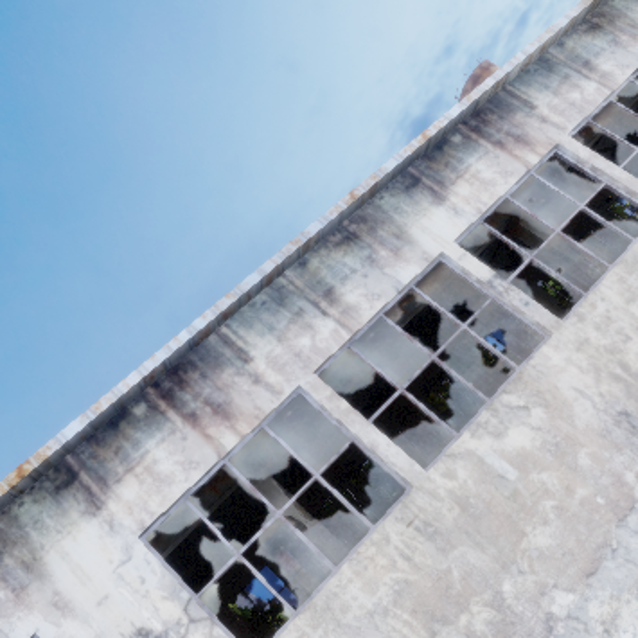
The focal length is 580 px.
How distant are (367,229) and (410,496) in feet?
18.0

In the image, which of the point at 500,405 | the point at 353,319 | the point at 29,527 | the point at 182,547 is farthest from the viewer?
the point at 182,547

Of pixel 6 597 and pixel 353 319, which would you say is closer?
pixel 6 597

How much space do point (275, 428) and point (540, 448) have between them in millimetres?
5539

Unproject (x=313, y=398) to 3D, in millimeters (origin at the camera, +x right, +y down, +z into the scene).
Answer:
(-120, 1447, 10109)

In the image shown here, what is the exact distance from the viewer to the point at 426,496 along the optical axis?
9310 mm

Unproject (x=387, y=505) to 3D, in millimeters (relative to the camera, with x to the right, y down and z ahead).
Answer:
(4008, 11255, 33414)

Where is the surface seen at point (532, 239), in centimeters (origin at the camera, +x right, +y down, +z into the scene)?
(566, -198, 1626)

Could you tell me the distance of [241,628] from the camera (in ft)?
78.0

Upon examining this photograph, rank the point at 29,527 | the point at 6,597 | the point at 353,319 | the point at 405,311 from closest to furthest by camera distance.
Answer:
the point at 6,597, the point at 29,527, the point at 353,319, the point at 405,311

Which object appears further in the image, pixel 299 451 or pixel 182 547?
pixel 299 451

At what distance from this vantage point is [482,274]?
11700mm

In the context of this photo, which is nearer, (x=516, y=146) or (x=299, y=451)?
(x=516, y=146)

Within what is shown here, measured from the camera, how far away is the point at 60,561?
8.31 m

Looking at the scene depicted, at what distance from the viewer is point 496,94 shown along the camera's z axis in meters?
14.3

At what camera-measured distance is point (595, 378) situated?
10.7m

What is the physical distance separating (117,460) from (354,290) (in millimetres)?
5390

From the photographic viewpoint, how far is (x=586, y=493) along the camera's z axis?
955 centimetres

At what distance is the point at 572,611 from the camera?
8556 millimetres

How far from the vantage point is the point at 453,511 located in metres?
9.22

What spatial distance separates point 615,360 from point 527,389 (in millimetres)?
1810

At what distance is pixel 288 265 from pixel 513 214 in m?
7.70

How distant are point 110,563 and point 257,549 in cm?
1560
